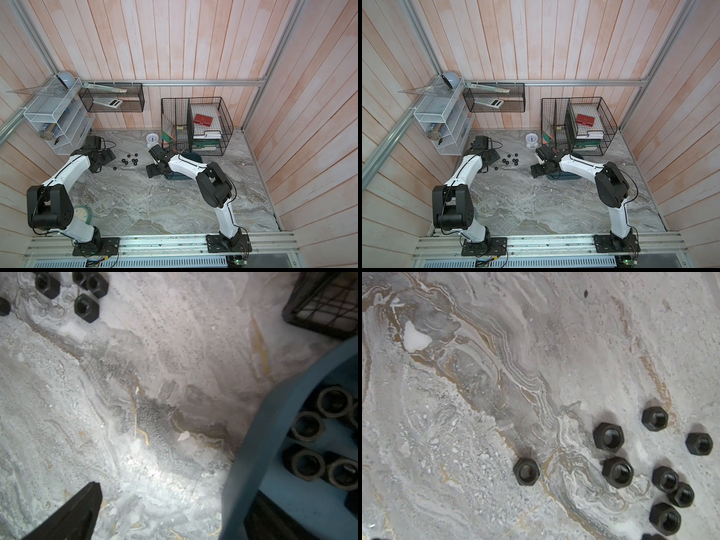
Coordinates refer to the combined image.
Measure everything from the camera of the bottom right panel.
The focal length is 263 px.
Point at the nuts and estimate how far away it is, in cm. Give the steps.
Pixel: (618, 471)
Edge pixels: (606, 480), (630, 463)
Apparent size = √((630 − 606)² + (480 − 463)²) = 29 px
Actual size ≈ 2.3 cm
Depth = focal length × actual size / apparent size = 263 × 2.3 / 29 = 20.9 cm
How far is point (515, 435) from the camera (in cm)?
20.2
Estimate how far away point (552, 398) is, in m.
0.208
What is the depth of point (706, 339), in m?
0.235
